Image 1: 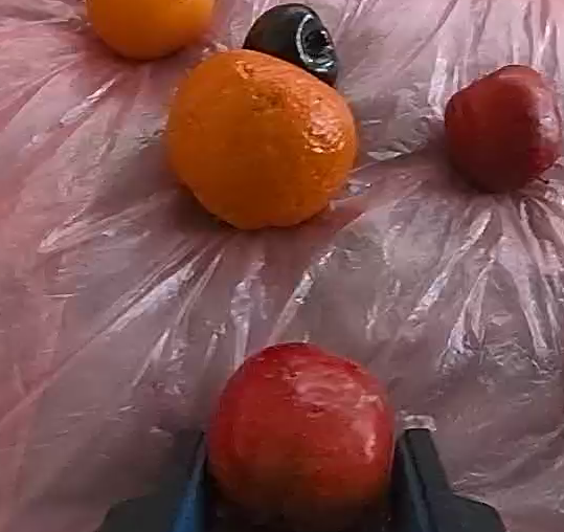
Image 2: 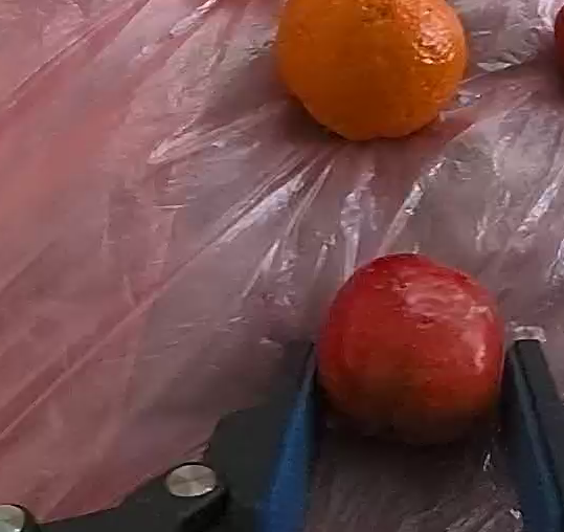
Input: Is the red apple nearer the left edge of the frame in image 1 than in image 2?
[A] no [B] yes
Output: [B]
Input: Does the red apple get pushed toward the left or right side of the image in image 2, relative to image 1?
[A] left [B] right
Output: [B]
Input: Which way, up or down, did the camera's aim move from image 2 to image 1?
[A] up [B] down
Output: [A]
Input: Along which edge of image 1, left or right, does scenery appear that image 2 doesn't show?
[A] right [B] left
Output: [A]
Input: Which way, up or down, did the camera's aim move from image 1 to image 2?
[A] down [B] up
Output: [A]
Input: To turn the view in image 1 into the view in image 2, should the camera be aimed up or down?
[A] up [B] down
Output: [B]
